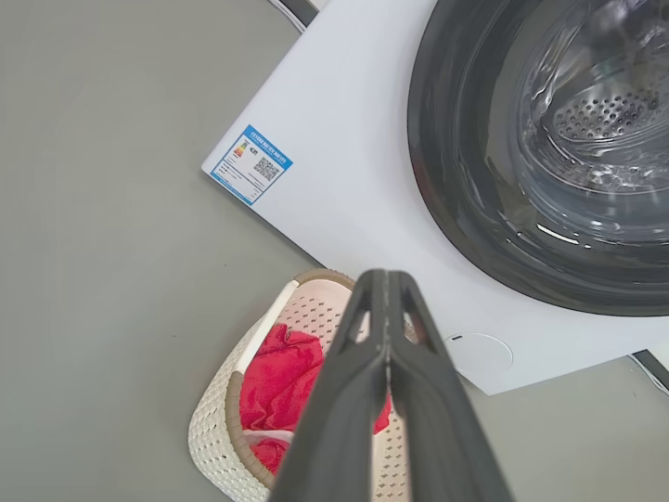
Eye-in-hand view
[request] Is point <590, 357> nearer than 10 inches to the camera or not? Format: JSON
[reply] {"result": false}
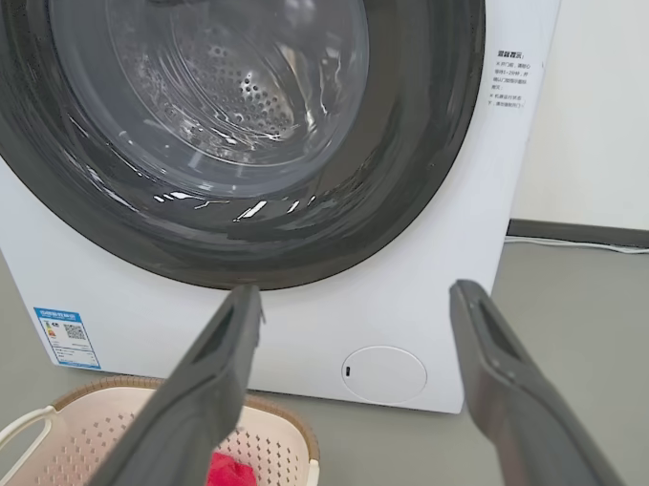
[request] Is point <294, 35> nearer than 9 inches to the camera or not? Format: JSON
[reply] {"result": false}
